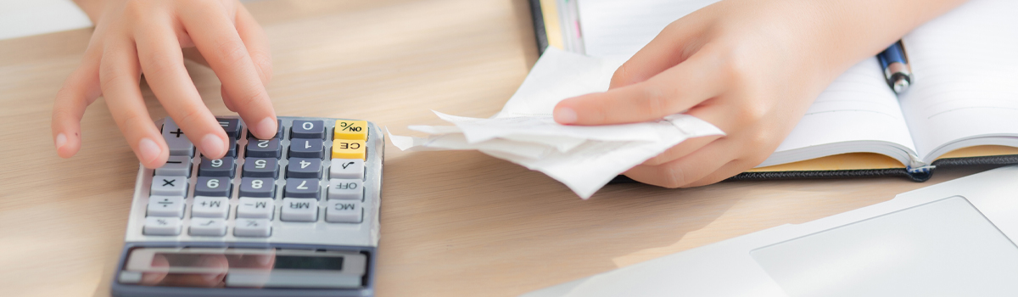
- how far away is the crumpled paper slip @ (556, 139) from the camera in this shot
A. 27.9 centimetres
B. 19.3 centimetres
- A. 27.9 centimetres
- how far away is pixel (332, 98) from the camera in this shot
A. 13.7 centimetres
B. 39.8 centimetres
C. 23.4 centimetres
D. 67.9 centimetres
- B. 39.8 centimetres
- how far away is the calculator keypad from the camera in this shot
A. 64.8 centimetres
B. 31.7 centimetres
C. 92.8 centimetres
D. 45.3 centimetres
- B. 31.7 centimetres
